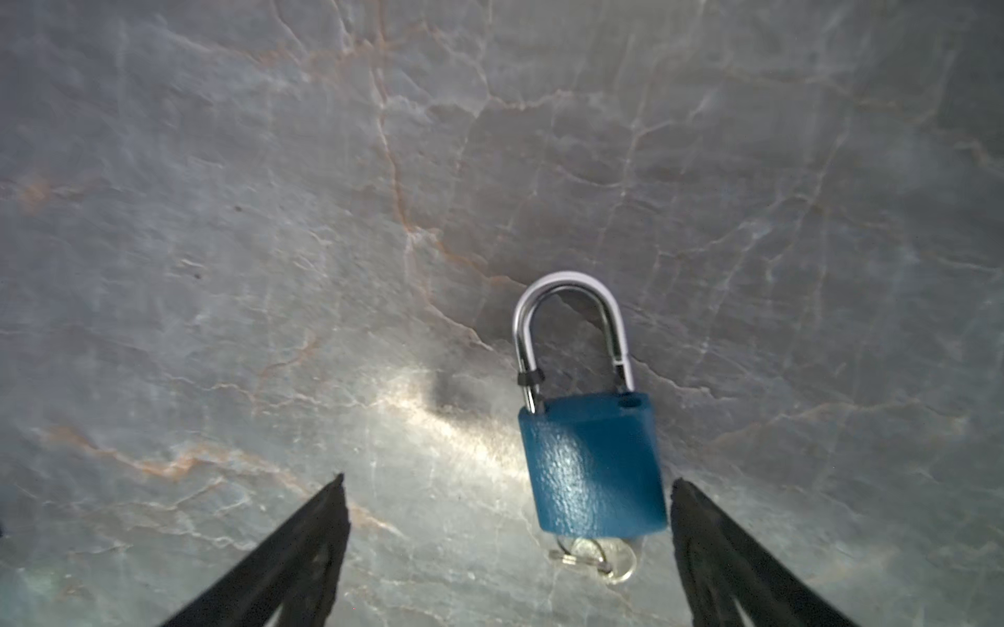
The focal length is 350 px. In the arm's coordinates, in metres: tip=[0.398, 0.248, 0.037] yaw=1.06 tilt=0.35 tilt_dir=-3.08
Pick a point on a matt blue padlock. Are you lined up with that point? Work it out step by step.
Matt blue padlock: at (591, 449)
Going straight down, the gripper lands at: (517, 453)
Gap right in the image ≈ 0.023 m
Gap up in the image ≈ 0.013 m
Image right, in the arm's axes = (cos(yaw), sin(yaw)) = (cos(1.06), sin(1.06)) = (0.489, 0.872)
Image up, in the arm's axes = (-sin(yaw), cos(yaw)) = (-0.872, 0.489)
Move = gap right × image right + gap up × image up = 0.023 × (0.489, 0.872) + 0.013 × (-0.872, 0.489) = (0.000, 0.026) m
Target = tip + move = (0.398, 0.248) + (0.000, 0.026) = (0.398, 0.274) m
Length of the move = √(0.000² + 0.026²) = 0.026 m
Lined up (within 0.02 m)? 0.026 ≥ 0.02, so no
